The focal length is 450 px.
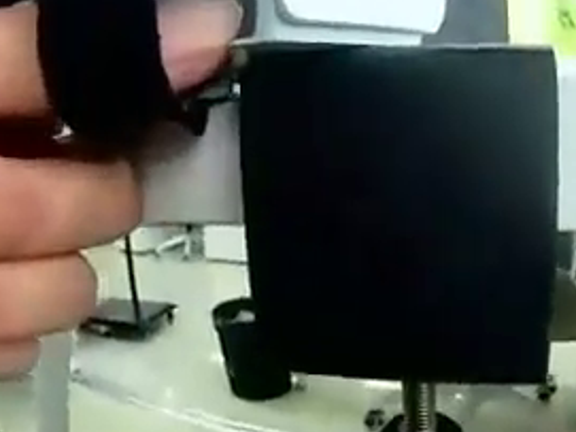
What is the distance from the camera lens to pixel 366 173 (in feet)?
0.21

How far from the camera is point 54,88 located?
65 mm

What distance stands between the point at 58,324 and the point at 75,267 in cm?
1.2

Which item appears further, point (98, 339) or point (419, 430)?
point (98, 339)

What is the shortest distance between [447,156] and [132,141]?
6.7 centimetres

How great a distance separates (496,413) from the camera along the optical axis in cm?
104.6

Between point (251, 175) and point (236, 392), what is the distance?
145.8cm

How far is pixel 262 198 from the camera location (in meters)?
0.07

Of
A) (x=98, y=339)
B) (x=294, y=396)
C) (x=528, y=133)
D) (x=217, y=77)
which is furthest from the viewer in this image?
(x=98, y=339)

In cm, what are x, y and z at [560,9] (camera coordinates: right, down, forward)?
(6.0, -5.1, 8.4)

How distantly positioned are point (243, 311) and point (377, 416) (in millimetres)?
566

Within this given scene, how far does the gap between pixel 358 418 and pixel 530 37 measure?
51.02 inches

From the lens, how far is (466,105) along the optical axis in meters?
0.06

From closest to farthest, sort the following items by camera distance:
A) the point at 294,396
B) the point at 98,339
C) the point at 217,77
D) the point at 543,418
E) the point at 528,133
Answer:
the point at 528,133 → the point at 217,77 → the point at 543,418 → the point at 294,396 → the point at 98,339

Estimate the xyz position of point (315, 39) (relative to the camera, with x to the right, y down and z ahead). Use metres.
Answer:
(0.003, -0.026, 0.064)

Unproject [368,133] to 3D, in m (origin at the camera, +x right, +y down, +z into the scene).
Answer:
(0.011, -0.012, 0.064)

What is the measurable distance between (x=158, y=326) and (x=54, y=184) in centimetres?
212.1

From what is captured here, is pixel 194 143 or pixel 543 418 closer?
pixel 194 143

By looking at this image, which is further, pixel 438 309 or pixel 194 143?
pixel 194 143

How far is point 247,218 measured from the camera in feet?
0.25

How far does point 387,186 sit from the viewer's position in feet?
0.21

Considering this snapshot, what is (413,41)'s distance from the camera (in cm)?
7.0

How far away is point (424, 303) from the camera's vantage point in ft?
0.21
